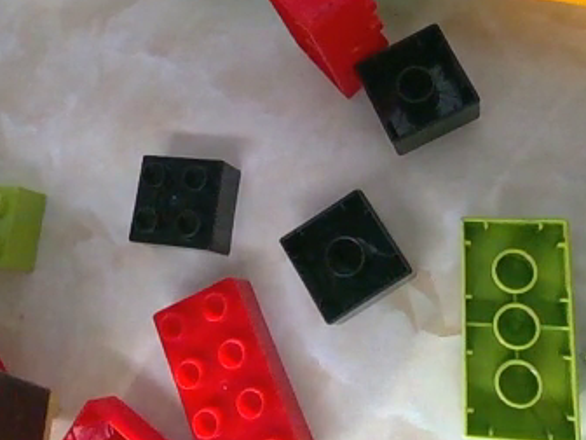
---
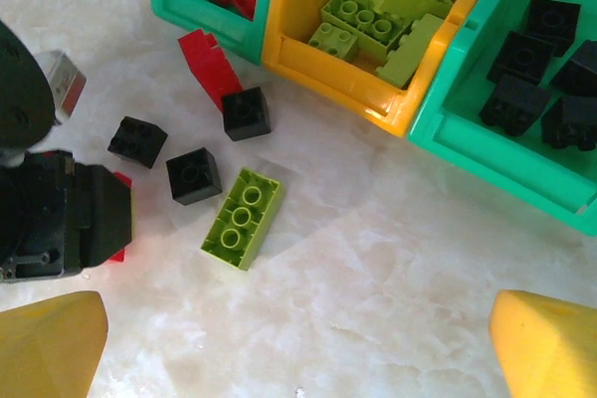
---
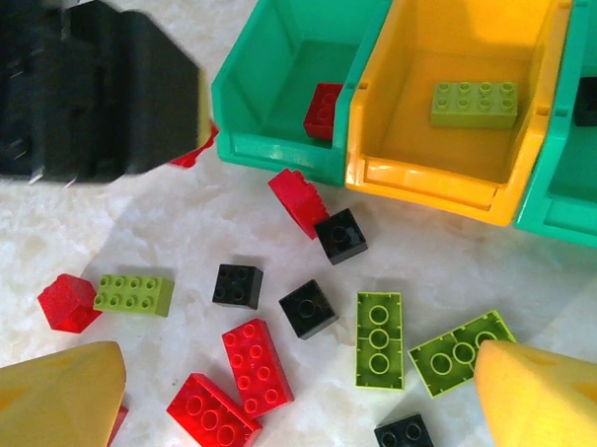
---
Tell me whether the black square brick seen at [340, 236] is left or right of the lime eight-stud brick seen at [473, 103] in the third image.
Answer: Left.
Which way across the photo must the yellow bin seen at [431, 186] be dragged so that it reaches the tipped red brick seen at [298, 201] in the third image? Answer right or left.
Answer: Left.
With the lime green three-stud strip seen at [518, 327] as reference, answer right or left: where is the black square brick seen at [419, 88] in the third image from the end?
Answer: Left.
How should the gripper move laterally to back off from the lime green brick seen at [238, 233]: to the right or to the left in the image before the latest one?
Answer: Right.
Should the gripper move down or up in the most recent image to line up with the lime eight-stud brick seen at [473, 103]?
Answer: Up.
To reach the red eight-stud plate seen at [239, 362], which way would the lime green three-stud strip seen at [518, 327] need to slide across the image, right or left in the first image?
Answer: Left.
